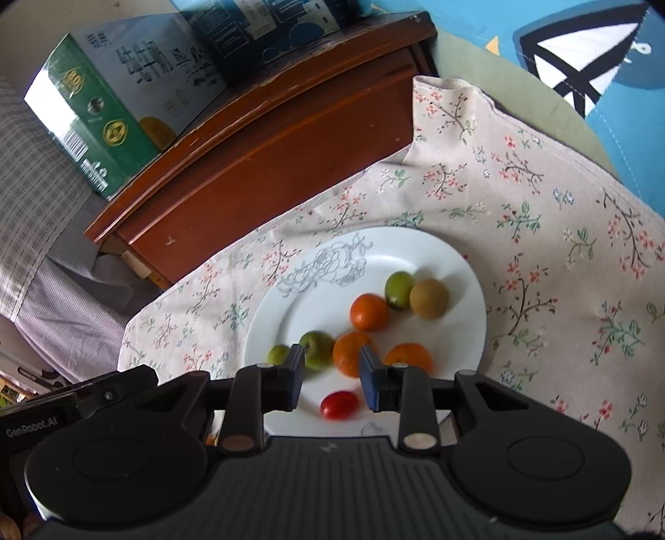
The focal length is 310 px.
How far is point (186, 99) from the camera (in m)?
0.343
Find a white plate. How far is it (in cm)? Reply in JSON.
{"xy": [315, 295], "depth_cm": 28.5}
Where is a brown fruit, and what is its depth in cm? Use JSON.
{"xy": [428, 298], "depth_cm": 20.4}
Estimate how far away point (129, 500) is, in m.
0.034
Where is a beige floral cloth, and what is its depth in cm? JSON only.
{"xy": [564, 252], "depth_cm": 18.3}
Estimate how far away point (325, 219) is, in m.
0.354
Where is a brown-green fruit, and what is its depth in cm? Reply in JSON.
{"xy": [400, 283], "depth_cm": 22.4}
